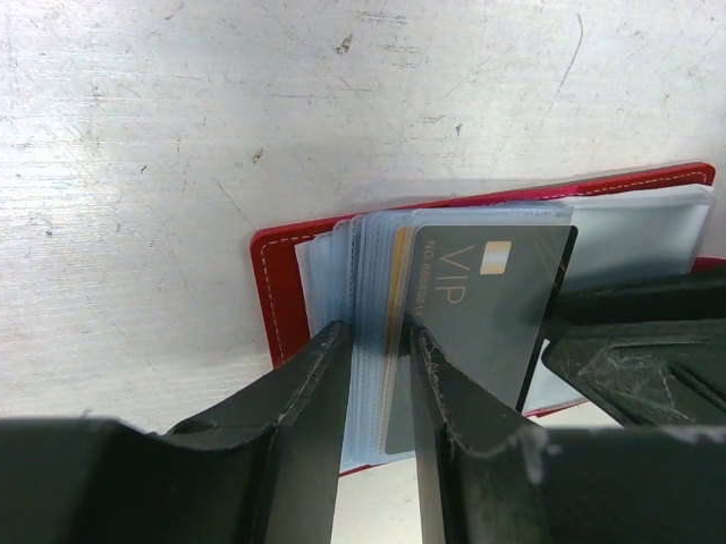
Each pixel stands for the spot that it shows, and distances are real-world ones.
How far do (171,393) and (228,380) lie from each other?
1.7 centimetres

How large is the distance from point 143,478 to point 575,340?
0.136 metres

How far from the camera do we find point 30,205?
0.117 meters

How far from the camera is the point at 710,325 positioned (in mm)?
131

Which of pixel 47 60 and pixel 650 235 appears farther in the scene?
pixel 650 235

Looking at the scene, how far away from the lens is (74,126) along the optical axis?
111 millimetres

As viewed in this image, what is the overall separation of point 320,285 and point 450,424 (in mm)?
79

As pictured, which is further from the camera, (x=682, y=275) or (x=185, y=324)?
(x=682, y=275)

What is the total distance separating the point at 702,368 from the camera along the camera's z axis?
13.3 centimetres

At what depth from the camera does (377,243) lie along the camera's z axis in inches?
5.53

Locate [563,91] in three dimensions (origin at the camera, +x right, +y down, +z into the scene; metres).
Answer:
(0.058, -0.052, 0.138)

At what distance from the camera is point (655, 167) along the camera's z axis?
161 mm

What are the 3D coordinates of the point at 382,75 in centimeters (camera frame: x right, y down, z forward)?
(0.5, -4.9, 12.3)

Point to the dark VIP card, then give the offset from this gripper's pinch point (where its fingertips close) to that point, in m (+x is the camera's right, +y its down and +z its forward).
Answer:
(478,306), offset (0.033, -0.008, 0.008)

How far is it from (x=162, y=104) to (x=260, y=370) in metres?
0.084

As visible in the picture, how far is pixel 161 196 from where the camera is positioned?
0.124 meters

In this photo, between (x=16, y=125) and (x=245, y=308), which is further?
(x=245, y=308)

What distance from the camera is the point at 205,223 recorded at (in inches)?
5.12
